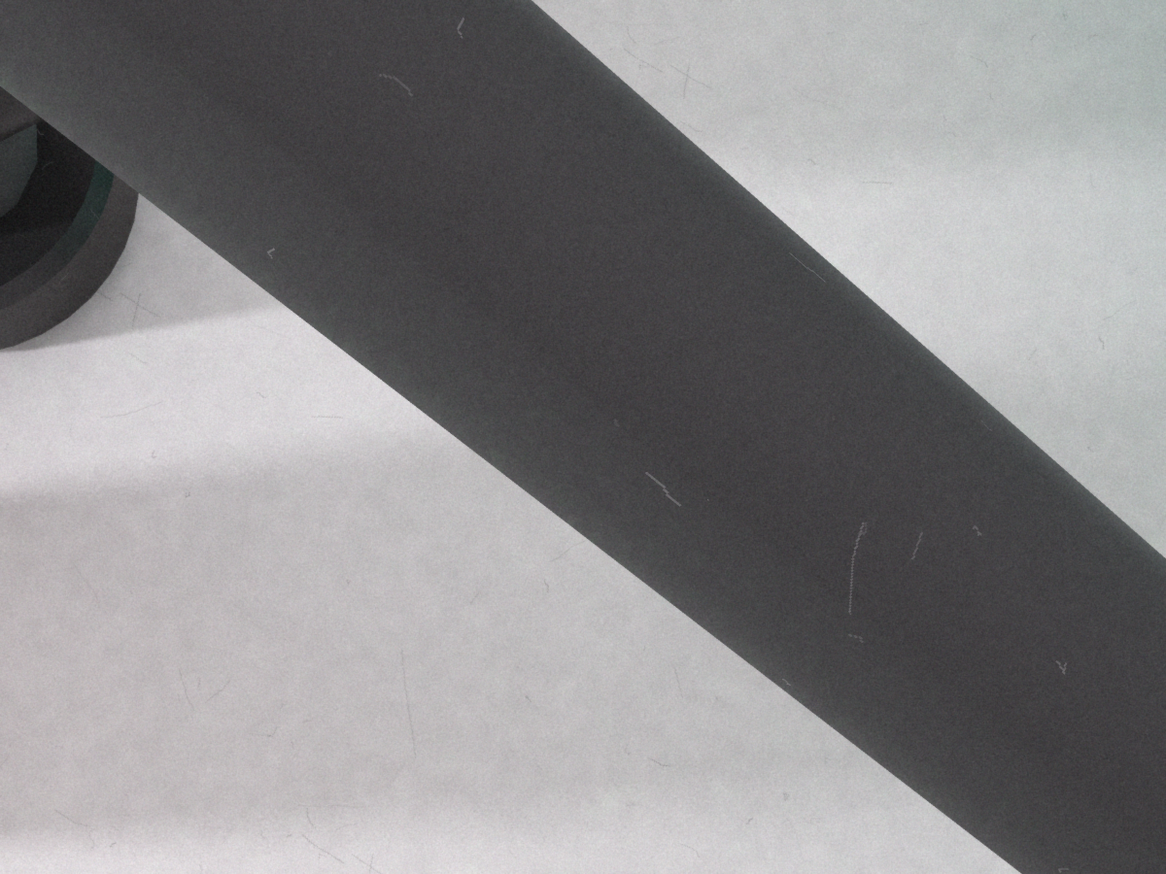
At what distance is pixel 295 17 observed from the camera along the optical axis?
25.2cm

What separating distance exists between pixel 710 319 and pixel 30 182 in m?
0.296

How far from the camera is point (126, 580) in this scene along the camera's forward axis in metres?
0.538

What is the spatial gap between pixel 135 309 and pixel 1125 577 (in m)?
0.317

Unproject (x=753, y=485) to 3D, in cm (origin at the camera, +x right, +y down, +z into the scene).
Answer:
(2.2, 0.6, 28.2)

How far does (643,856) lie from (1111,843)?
22.3cm

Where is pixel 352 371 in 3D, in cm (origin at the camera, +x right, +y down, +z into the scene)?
(-5.9, -1.7, 55.1)

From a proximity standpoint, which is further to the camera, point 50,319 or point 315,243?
point 50,319

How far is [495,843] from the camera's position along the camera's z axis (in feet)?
1.718

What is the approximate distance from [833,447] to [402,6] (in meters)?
0.080

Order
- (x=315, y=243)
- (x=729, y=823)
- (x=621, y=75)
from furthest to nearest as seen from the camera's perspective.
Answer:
(x=621, y=75) → (x=729, y=823) → (x=315, y=243)

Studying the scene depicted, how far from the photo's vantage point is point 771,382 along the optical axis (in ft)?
0.917

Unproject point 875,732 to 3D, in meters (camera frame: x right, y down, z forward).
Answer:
(0.042, 0.042, 0.308)

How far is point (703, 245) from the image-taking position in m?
0.276

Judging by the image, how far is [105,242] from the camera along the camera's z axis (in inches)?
21.22

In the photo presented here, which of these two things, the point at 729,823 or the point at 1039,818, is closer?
the point at 1039,818

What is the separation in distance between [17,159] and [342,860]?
0.610ft

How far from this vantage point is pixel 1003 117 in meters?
0.568

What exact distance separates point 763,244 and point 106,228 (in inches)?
11.43

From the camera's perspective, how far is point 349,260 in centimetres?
26.5

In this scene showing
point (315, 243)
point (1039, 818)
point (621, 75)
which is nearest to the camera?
point (315, 243)

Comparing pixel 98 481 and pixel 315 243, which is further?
pixel 98 481

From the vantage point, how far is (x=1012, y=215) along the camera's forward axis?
1.842 ft
